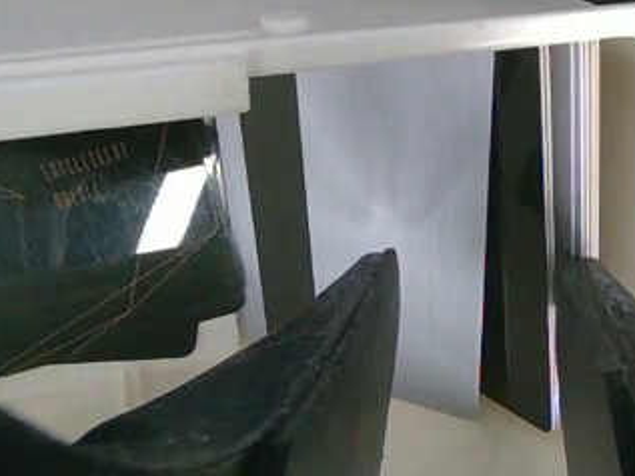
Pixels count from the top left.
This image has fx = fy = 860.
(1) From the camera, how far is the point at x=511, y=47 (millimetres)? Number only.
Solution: 115
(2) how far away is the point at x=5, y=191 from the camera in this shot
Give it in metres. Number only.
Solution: 0.165
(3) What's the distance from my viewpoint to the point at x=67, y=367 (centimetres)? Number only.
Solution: 18.8
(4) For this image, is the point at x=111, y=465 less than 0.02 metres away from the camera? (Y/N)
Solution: N
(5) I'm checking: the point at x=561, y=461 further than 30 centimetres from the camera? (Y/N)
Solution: N
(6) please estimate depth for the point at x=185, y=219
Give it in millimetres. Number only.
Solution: 176
